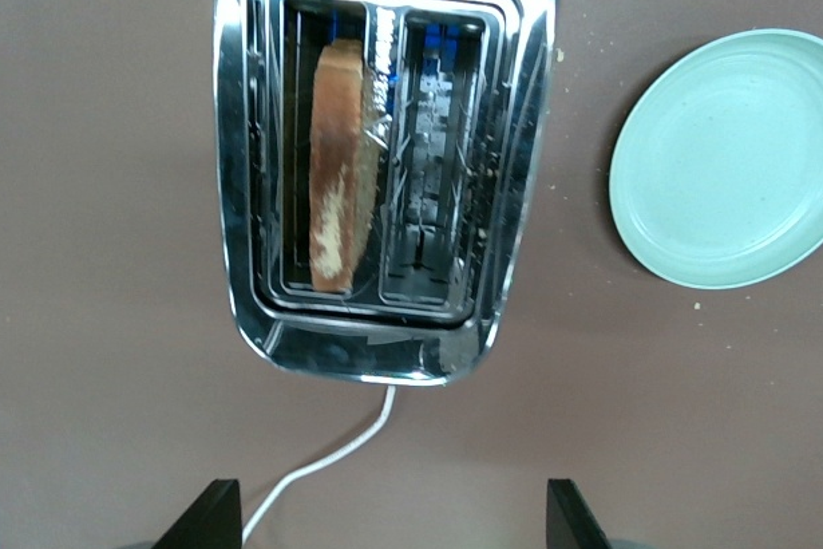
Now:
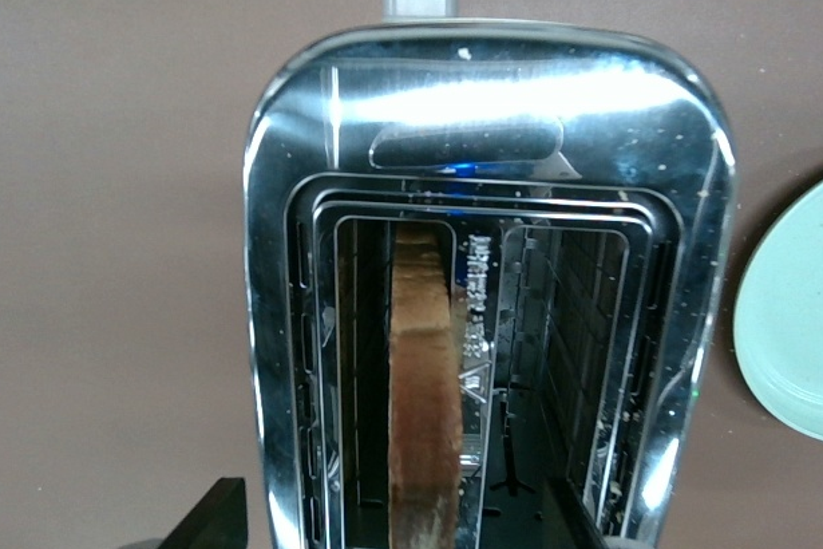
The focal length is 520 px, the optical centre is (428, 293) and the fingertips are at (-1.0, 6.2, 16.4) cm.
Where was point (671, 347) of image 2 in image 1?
[516, 109]
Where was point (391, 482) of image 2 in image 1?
[311, 156]
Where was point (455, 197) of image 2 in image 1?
out of view
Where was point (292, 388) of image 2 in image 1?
[246, 134]
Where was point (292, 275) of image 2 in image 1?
[249, 41]
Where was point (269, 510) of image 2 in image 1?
[224, 239]
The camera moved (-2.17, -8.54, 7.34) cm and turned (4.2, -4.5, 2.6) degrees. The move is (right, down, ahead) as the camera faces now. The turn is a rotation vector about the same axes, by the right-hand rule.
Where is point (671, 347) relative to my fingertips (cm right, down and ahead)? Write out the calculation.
In image 1: (516, 109)
Lens distortion: small
With the camera's turn undone = (516, 109) rotated by (-4.2, 4.5, -2.6) degrees = (549, 144)
Disparity in y = 144 − 347 = -203 px
Pixels from centre = 144 − 293 = -149 px
Depth = (focal length × move down − pixels from centre × move ahead) / disparity = (520 × (-8.54) − (-149) × 7.34) / (-203) = (-4440.8 − (-1093.66)) / (-203) = -3347.14 / (-203) = 16.5 cm
Right of the camera = (x − centre x) × depth / focal length = (671 − 428) × 16.5 / 520 = 7.7 cm
Down from the camera = (y − centre y) × depth / focal length = (347 − 293) × 16.5 / 520 = 1.7 cm
From the fingertips = (right, down, depth) − fingertips = (7.7, 1.7, 16.5) − (-1.0, 6.2, 16.4) = (8.7, -4.5, 0.1) cm
Between the fingers? no
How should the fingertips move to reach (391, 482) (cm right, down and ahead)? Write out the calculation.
In image 1: (311, 156)
Lens distortion: small
With the camera's turn undone = (311, 156) rotated by (-4.2, 4.5, -2.6) degrees = (350, 202)
Disparity in y = 202 − 482 = -280 px
Pixels from centre = 202 − 293 = -91 px
Depth = (focal length × move down − pixels from centre × move ahead) / disparity = (520 × (-8.54) − (-91) × 7.34) / (-280) = (-4440.8 − (-667.94)) / (-280) = -3772.86 / (-280) = 13.5 cm
Right of the camera = (x − centre x) × depth / focal length = (391 − 428) × 13.5 / 520 = -1.0 cm
Down from the camera = (y − centre y) × depth / focal length = (482 − 293) × 13.5 / 520 = 4.9 cm
From the fingertips = (right, down, depth) − fingertips = (-1.0, 4.9, 13.5) − (-1.0, 6.2, 16.4) = (0.0, -1.3, -2.9) cm
Between the fingers? maybe
